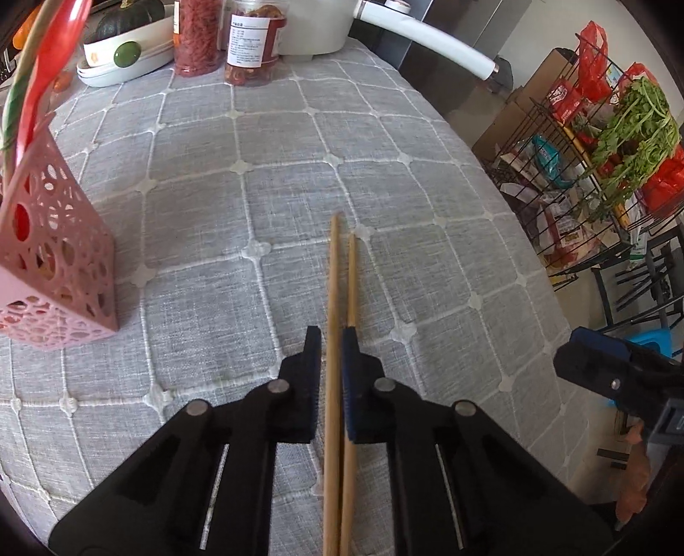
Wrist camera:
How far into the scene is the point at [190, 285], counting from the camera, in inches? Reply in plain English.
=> Measured from the camera, the point at [190, 285] is 5.2 inches away.
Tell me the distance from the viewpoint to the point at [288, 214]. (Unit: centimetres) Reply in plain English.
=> The point at [288, 214] lies at roughly 16.6 centimetres from the camera.
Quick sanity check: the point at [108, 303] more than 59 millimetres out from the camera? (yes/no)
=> Yes
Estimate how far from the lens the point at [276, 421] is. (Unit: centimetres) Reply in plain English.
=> The point at [276, 421] has a depth from the camera of 6.8 centimetres.
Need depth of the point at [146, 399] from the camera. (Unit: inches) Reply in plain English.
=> In this image, the depth of the point at [146, 399] is roughly 3.9 inches.
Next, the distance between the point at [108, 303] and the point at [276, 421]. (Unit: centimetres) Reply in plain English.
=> In the real scene, the point at [108, 303] and the point at [276, 421] are separated by 11.5 centimetres, point to point.
